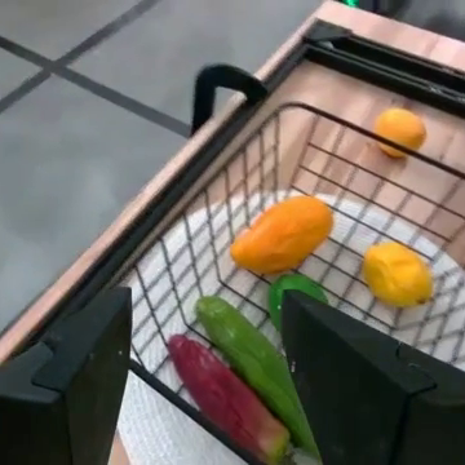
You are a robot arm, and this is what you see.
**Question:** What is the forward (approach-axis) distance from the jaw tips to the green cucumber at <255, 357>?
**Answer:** 192 millimeters or so.

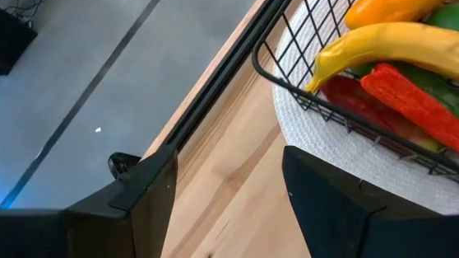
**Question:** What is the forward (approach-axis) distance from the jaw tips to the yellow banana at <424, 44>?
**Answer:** 130 millimeters or so.

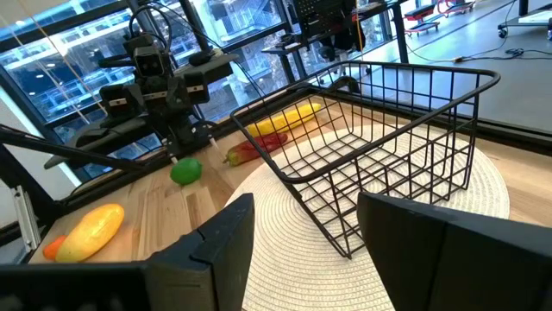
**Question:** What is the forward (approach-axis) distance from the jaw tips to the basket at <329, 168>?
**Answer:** 101 millimeters or so.

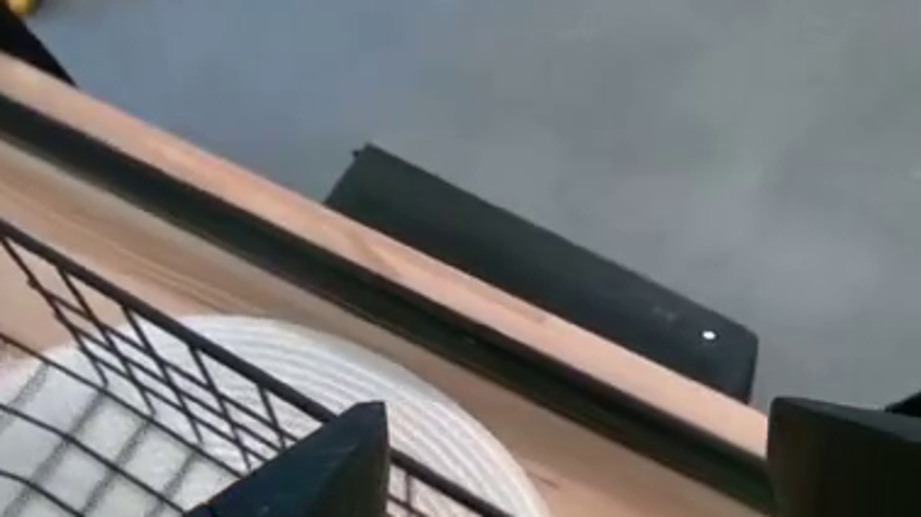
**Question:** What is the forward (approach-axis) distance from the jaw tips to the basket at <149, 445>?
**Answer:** 229 millimeters or so.

